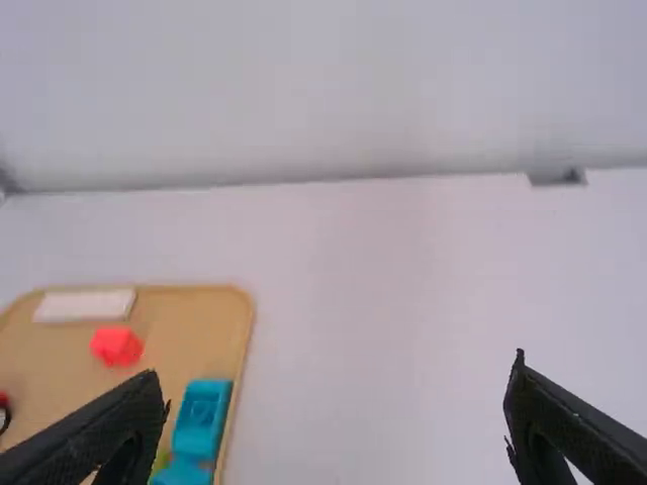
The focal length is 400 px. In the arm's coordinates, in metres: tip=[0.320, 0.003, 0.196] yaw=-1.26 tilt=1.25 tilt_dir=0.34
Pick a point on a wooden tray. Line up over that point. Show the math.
Wooden tray: at (194, 328)
Spot straight below the gripper: below the image
Error right in the image ~ -0.158 m
Error up in the image ~ 0.177 m
Image right, in the arm's axes = (cos(yaw), sin(yaw)) = (cos(-1.26), sin(-1.26)) = (0.306, -0.952)
Image up, in the arm's axes = (-sin(yaw), cos(yaw)) = (0.952, 0.306)
Move = error right * image right + error up * image up = -0.158 * (0.306, -0.952) + 0.177 * (0.952, 0.306) = (0.120, 0.205) m
Target = tip + move = (0.320, 0.003) + (0.120, 0.205) = (0.440, 0.208) m
Length of the move = sqrt(0.120**2 + 0.205**2) = 0.238 m
Lined up before moving (within 0.02 m)? 0.238 >= 0.02, so no
